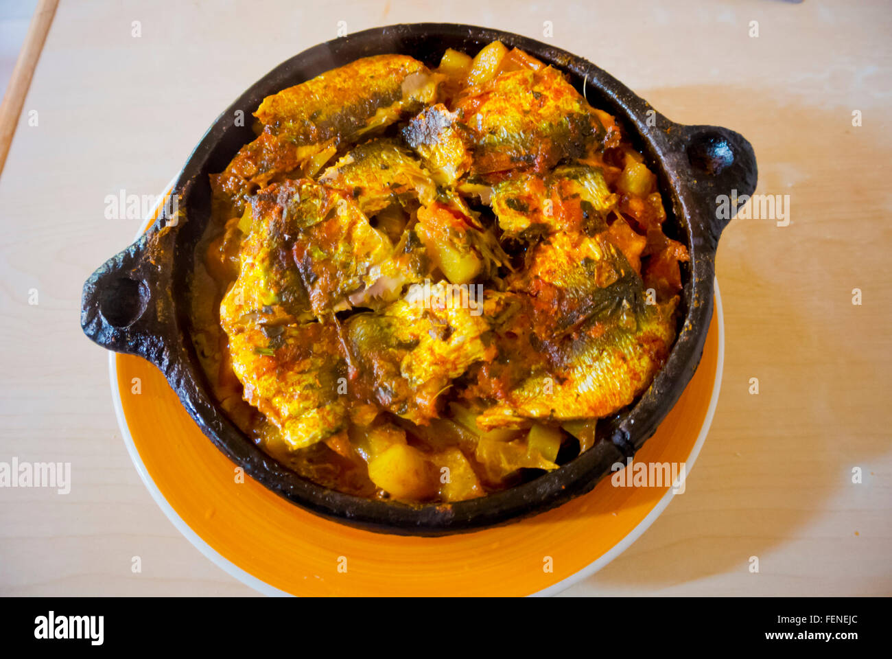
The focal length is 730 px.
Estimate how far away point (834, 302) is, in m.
0.429
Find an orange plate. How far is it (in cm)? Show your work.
Pixel: (386, 559)
Opposite edges: (154, 496), (659, 514)
Apparent size = √((659 − 154)² + (514 − 496)²) = 505 px
Physical size ≈ 22.6 cm
Distance from the camera = focal length × physical size ÷ apparent size = 730 × 22.6 ÷ 505 = 32.7 cm
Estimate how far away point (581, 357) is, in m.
0.289
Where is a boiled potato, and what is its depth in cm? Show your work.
Pixel: (404, 473)
Opposite edges: (372, 460), (438, 487)
Apparent size = √((438 − 372)² + (487 − 460)²) = 71 px
Physical size ≈ 2.8 cm
Distance from the camera = focal length × physical size ÷ apparent size = 730 × 2.8 ÷ 71 = 28.8 cm
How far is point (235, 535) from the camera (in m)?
0.325
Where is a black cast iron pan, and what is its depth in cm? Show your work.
Pixel: (167, 264)
Opposite edges: (86, 334), (723, 227)
Apparent size = √((723 − 86)² + (334 − 227)²) = 646 px
Physical size ≈ 26.9 cm
Distance from the camera = focal length × physical size ÷ apparent size = 730 × 26.9 ÷ 646 = 30.4 cm
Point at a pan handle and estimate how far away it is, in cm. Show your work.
Pixel: (134, 298)
Opposite edges: (121, 352), (159, 222)
Apparent size = √((159 − 121)² + (352 − 222)²) = 135 px
Physical size ≈ 5.6 cm
Distance from the camera = focal length × physical size ÷ apparent size = 730 × 5.6 ÷ 135 = 30.3 cm
